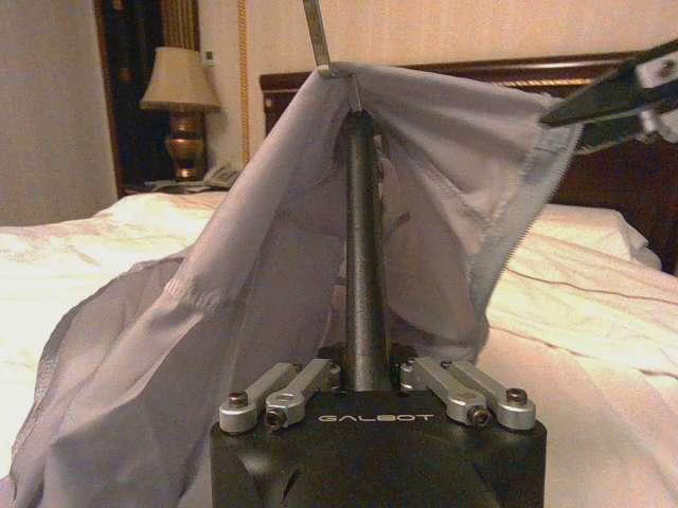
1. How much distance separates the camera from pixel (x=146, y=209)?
1.48 metres
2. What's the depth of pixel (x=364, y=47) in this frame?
1.96 metres
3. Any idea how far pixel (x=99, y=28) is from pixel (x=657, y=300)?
3.83 metres
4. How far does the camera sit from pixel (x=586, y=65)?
1.44 metres
